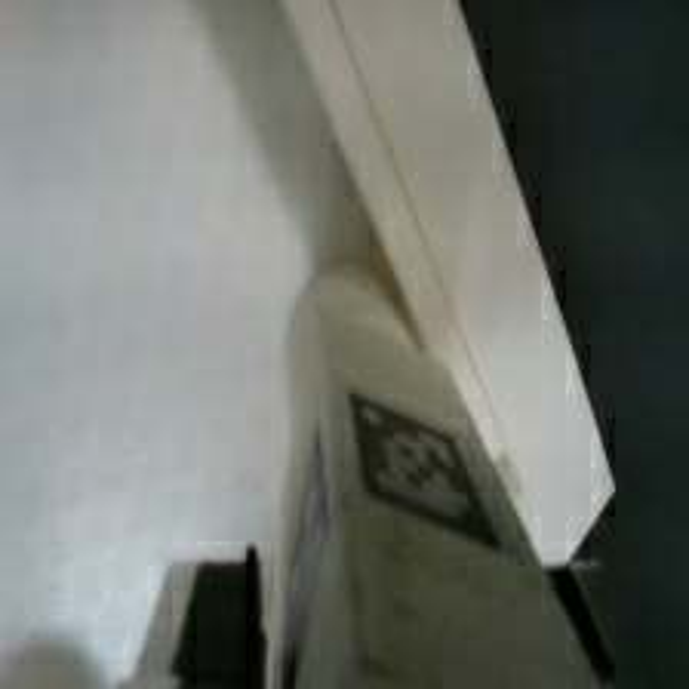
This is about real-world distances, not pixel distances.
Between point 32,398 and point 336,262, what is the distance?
3.03 inches

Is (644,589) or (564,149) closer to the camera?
(564,149)

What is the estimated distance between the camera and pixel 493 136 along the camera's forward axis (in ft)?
0.331

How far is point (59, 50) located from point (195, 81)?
0.093 ft

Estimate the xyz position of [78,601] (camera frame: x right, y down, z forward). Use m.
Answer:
(-0.073, 0.040, 0.131)

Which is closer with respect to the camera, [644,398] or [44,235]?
[44,235]

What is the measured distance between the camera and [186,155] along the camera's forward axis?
11.6 centimetres

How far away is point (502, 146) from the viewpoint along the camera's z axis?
0.102 m

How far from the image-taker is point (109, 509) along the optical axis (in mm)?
128

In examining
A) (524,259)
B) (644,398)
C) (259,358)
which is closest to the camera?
(524,259)

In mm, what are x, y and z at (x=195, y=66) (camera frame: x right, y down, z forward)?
(-36, -35, 113)

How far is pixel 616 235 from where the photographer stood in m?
0.143

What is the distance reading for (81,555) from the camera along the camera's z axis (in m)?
0.129

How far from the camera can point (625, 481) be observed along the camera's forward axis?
160mm

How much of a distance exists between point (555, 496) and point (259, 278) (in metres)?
0.080

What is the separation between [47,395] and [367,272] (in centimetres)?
8.1

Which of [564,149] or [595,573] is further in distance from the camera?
[595,573]

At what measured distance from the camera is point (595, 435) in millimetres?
120

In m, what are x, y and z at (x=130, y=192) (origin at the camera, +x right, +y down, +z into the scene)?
(-0.052, -0.019, 0.115)

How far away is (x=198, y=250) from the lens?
12.0 cm

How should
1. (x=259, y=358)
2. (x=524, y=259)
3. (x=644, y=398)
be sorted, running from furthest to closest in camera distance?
(x=644, y=398), (x=259, y=358), (x=524, y=259)

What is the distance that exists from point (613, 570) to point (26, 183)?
184 mm

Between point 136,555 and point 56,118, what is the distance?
0.065m
